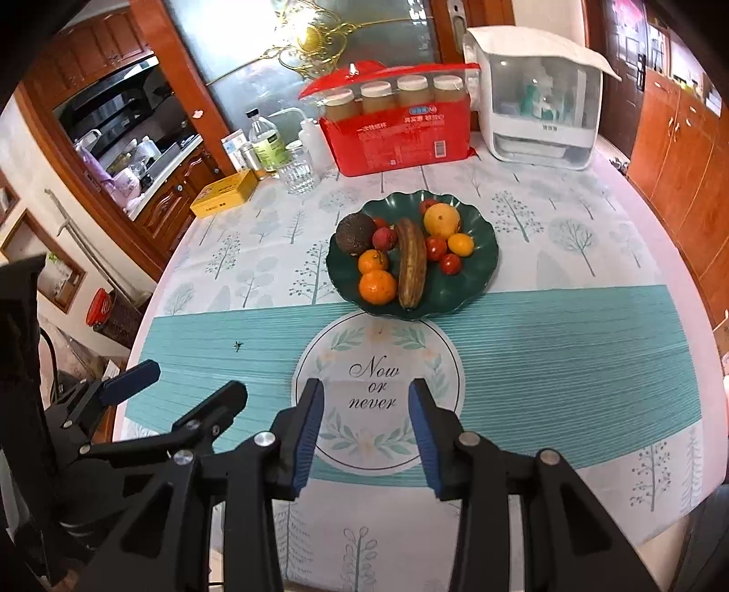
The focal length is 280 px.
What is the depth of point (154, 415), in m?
0.358
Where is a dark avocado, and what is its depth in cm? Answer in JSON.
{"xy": [354, 232], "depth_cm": 36.5}
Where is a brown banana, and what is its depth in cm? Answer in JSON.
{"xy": [413, 267], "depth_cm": 32.6}
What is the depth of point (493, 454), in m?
0.069
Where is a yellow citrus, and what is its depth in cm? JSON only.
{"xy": [441, 220], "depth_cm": 35.7}
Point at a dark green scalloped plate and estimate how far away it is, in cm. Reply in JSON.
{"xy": [479, 269], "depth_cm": 33.7}
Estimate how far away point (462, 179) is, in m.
0.469
